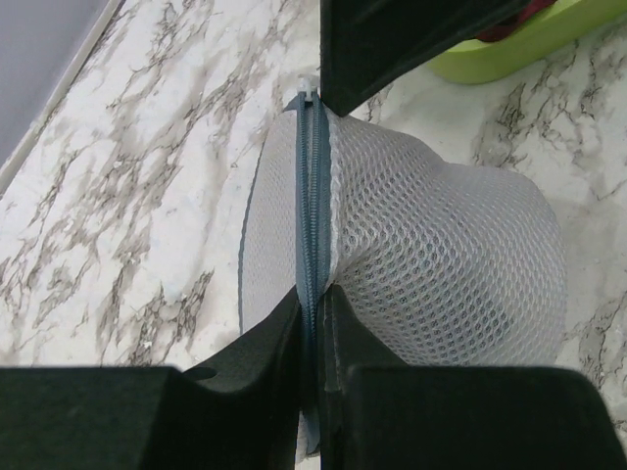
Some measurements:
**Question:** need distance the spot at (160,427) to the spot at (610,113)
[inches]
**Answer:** 14.6

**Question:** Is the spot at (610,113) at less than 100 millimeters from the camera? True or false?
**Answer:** false

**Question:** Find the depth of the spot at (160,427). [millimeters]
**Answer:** 31

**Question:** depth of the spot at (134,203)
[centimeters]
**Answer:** 45.0

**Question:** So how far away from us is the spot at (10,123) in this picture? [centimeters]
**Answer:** 55.3

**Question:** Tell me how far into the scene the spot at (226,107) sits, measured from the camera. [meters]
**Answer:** 0.440

